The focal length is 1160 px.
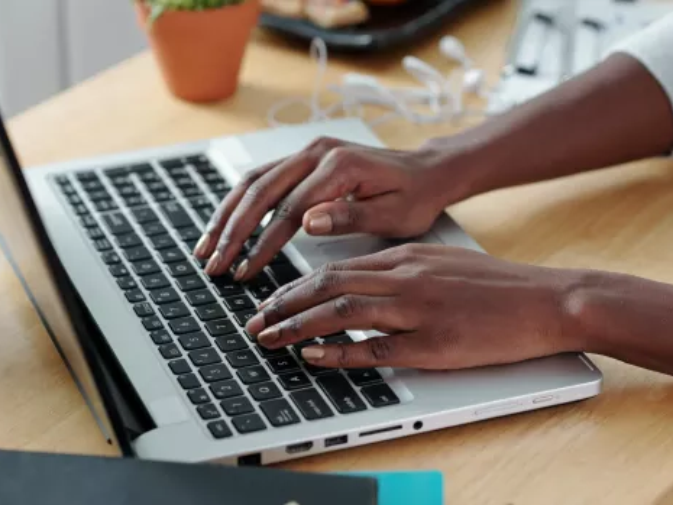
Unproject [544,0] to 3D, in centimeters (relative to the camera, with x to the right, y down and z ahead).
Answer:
(26, -31, 142)

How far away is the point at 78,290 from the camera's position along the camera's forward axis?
0.96m

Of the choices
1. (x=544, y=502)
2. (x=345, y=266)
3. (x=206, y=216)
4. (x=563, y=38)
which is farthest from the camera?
(x=563, y=38)

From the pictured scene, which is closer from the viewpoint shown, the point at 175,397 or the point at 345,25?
the point at 175,397

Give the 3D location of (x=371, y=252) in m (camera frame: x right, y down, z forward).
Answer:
(0.03, 0.00, 1.04)

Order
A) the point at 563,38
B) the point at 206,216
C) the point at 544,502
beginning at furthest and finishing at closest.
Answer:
the point at 563,38
the point at 206,216
the point at 544,502

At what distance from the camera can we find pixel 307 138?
1.20 meters

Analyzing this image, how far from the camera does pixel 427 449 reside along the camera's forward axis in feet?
2.68

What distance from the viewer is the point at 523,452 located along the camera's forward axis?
2.68ft

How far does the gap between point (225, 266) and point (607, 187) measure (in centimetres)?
43

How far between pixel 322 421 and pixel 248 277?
0.70 feet

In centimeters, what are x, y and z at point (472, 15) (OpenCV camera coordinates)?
(18, -31, 152)

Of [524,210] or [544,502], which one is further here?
[524,210]

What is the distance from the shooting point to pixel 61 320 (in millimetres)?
747

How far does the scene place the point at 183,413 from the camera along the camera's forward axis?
808 millimetres

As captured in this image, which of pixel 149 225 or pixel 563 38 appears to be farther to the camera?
pixel 563 38

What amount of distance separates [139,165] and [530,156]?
39 cm

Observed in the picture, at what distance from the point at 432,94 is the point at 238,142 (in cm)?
25

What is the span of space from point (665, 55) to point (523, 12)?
0.29 m

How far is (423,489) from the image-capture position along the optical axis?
29.5 inches

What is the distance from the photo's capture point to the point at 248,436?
0.79 meters

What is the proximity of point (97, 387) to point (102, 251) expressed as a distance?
0.33 meters

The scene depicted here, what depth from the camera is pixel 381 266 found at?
924 millimetres
